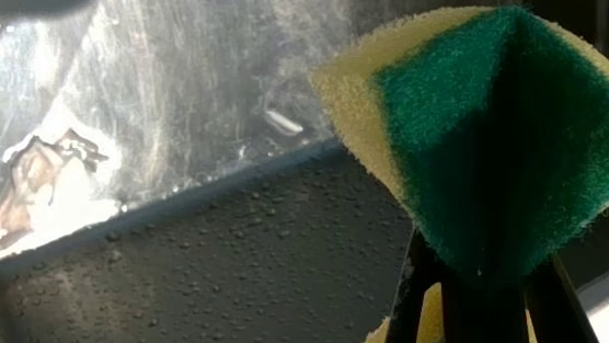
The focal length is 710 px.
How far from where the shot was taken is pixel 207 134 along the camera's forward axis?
1.348ft

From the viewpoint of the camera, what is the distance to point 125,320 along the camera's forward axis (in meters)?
0.333

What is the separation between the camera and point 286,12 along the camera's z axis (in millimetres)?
422

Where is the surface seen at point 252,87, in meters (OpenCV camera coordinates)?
(-0.027, -0.046, 0.419)

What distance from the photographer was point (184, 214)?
1.325 ft

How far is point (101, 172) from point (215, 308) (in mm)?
98

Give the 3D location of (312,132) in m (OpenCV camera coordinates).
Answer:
(0.007, -0.023, 0.445)

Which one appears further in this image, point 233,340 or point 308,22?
point 308,22

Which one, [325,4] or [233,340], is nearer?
[233,340]

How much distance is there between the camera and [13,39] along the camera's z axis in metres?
0.355

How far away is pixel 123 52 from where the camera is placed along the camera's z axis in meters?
0.381

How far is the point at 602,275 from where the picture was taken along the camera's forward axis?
31.5 cm

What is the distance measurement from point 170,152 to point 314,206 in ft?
0.272

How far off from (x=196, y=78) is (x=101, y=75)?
0.162 ft

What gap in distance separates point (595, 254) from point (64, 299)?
25.7 cm

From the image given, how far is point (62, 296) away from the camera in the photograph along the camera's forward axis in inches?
13.75
